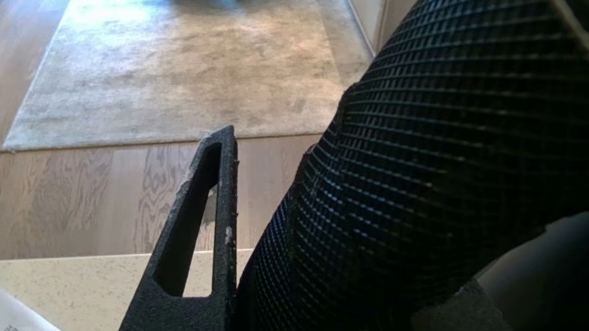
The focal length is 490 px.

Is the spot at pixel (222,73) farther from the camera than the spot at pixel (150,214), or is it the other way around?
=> spot at pixel (222,73)
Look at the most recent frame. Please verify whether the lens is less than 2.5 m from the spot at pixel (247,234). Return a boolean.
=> true
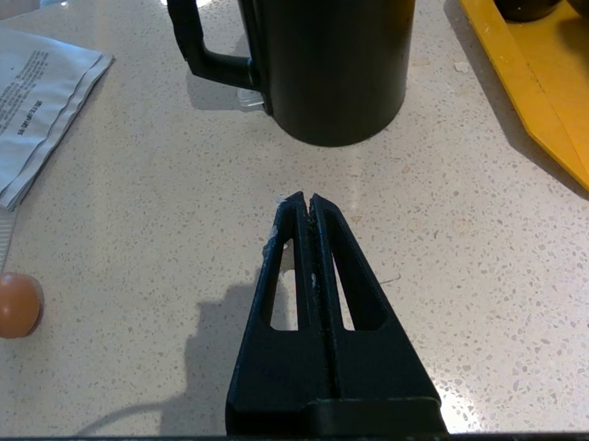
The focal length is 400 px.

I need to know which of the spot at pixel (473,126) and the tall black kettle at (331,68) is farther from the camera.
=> spot at pixel (473,126)
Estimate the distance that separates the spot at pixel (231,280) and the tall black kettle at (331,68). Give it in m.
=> 0.2
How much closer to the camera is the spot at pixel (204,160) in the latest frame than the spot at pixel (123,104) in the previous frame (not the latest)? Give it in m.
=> 1.7
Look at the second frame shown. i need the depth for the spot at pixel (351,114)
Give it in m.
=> 0.3
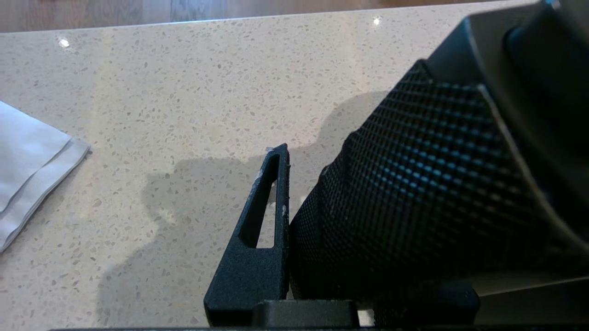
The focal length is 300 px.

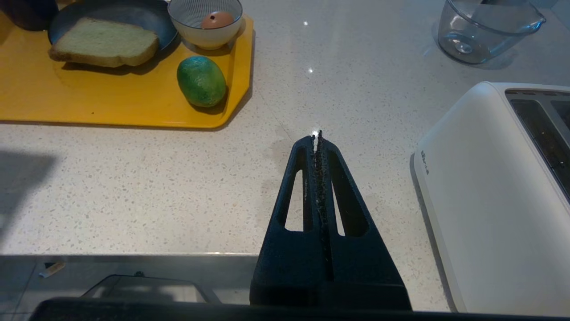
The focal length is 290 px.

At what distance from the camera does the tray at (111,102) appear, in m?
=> 0.4
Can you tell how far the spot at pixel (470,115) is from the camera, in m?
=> 0.3
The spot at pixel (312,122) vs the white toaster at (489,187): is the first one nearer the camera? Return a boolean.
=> false
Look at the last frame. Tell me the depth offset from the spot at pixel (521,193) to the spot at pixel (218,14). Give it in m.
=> 0.2
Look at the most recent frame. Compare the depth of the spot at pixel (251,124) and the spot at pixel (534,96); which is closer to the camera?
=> spot at pixel (534,96)
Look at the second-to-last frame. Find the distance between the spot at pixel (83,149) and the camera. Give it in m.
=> 0.2
